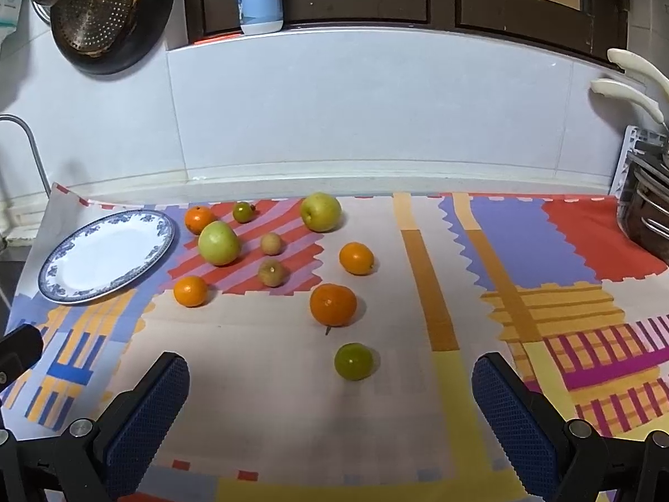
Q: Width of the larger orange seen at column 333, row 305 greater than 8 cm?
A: no
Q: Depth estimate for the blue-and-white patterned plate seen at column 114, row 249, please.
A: Estimated at 42.4 cm.
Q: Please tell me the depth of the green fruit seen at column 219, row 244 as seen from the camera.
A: Looks like 36.3 cm.
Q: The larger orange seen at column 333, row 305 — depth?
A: Its depth is about 28.8 cm.
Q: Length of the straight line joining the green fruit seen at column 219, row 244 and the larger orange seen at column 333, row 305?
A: The distance is about 15.5 cm.
